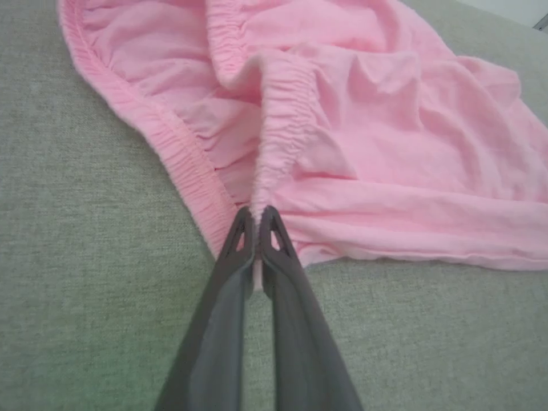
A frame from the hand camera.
<question>Could you check which is nearer to the camera, the gathered waistband at (283, 114) or pixel (461, 70)?</question>
<answer>The gathered waistband at (283, 114)</answer>
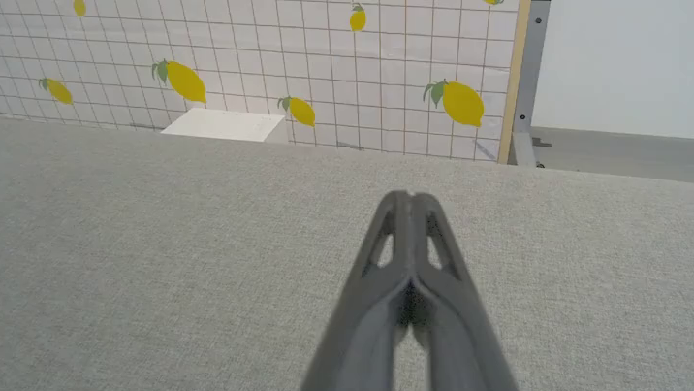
<question>Could you check which is nearer to the camera, pixel (415, 36) or pixel (564, 220)?</question>
<answer>Pixel (564, 220)</answer>
